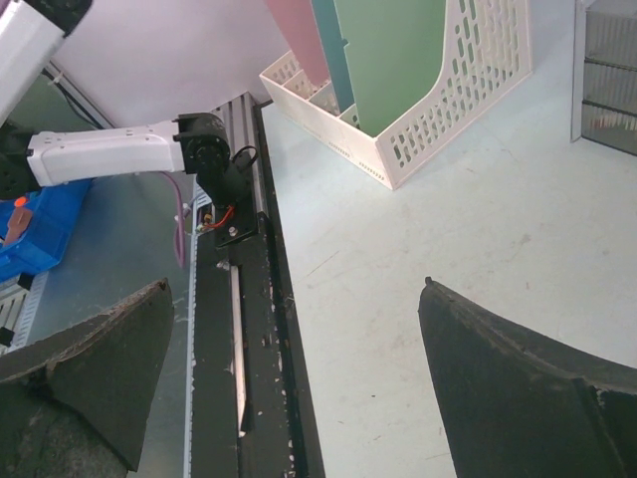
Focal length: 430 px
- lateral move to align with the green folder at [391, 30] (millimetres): right by 101
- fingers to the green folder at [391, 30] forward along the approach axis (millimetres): 383
